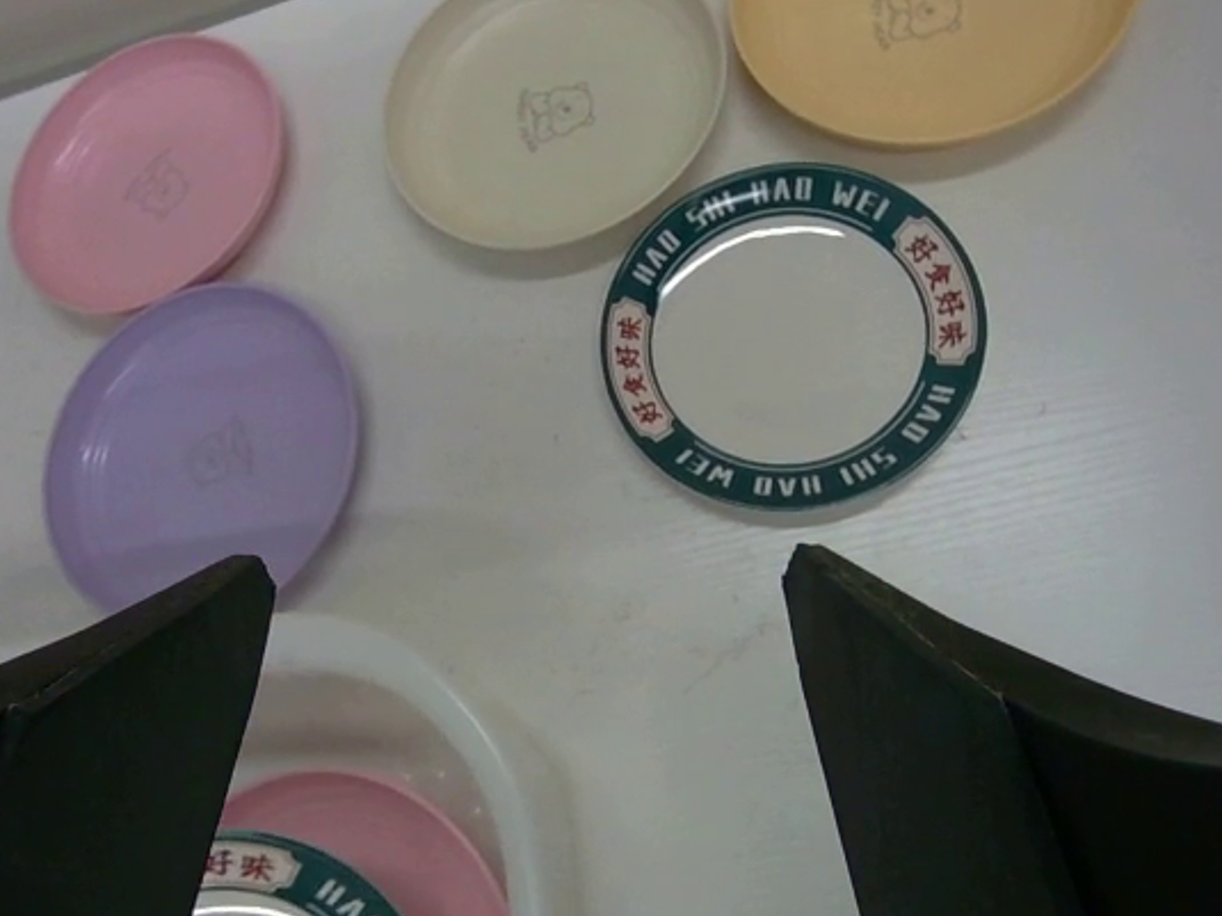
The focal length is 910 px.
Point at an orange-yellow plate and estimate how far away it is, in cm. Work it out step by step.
Pixel: (905, 21)
Opposite edges: (732, 21), (1129, 21)
Apparent size = 1129 − 732 = 397 px
Real size ≈ 19.2 cm
Depth = focal length × real size ÷ apparent size = 910 × 19.2 ÷ 397 = 44.0 cm
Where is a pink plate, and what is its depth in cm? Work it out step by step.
Pixel: (149, 172)
Opposite edges: (39, 285), (257, 67)
Apparent size = √((257 − 39)² + (285 − 67)²) = 308 px
Real size ≈ 19.6 cm
Depth = focal length × real size ÷ apparent size = 910 × 19.6 ÷ 308 = 57.9 cm
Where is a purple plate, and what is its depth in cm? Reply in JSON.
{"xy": [204, 444], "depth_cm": 52.1}
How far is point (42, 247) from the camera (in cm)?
58.1
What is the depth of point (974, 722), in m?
0.082
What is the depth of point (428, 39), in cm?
54.1
